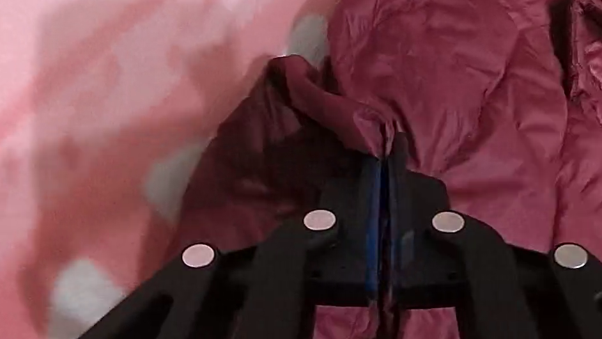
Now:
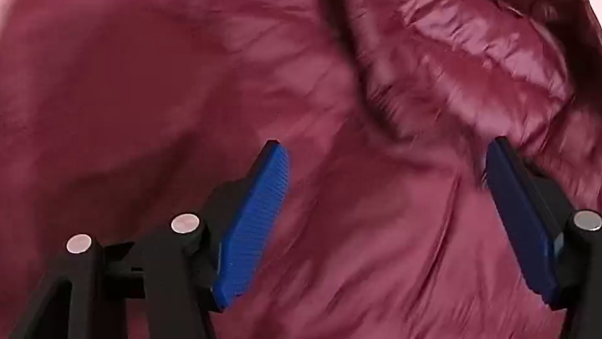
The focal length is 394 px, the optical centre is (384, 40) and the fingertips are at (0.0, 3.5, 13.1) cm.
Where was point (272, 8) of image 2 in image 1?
[528, 17]
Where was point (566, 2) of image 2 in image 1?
out of view
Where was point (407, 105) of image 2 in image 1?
[589, 107]
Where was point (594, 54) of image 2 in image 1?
out of view
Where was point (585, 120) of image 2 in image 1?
out of view
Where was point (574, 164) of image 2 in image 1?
out of view
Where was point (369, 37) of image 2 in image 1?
[579, 57]
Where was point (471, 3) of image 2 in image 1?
out of view
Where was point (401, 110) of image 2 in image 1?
[587, 109]
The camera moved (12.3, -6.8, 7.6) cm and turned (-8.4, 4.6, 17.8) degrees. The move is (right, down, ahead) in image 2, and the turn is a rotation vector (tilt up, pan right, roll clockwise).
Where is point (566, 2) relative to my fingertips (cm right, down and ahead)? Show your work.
In image 1: out of view, so can't triangulate
Depth by eye: about 26.0 cm
Right of the camera: about 13.0 cm
Down from the camera: about -2.7 cm
Offset = (right, down, depth) - fingertips = (13.0, -2.7, 26.0) - (0.0, 3.5, 13.1) = (13.0, -6.2, 12.9) cm
If I closed now, would that point be between the fingertips? no
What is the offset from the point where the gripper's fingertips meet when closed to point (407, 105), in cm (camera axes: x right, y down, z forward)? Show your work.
In image 1: (589, 107)
Lens distortion: too large to triangulate
Depth by eye: about 20.5 cm
Right of the camera = (x - centre x) * depth / focal length = (407 - 384) * 20.5 / 394 = 1.2 cm
Down from the camera = (y - centre y) * depth / focal length = (105 - 40) * 20.5 / 394 = 3.4 cm
Offset = (right, down, depth) - fingertips = (1.2, 3.4, 20.5) - (0.0, 3.5, 13.1) = (1.2, -0.1, 7.4) cm
If I closed now, would that point be between the fingertips? no
